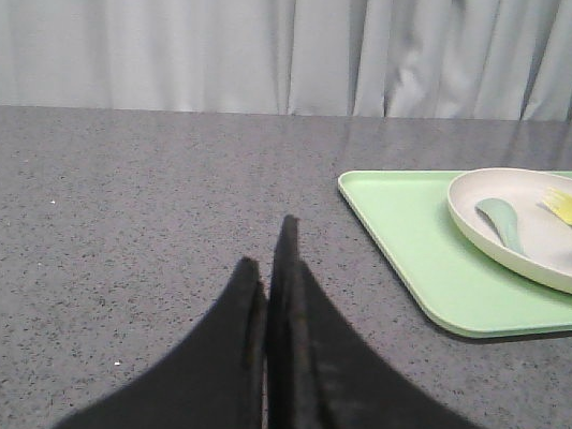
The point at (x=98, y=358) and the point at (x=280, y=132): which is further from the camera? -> the point at (x=280, y=132)
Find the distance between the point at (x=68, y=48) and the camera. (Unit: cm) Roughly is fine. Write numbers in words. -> sixty-nine centimetres
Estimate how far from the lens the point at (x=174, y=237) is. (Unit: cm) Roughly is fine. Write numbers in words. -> forty-seven centimetres
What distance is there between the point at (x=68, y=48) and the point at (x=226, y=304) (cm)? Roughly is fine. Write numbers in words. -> seventy centimetres
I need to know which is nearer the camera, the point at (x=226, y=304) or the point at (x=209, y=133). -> the point at (x=226, y=304)
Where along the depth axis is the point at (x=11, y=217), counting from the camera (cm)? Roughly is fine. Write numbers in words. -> forty-seven centimetres
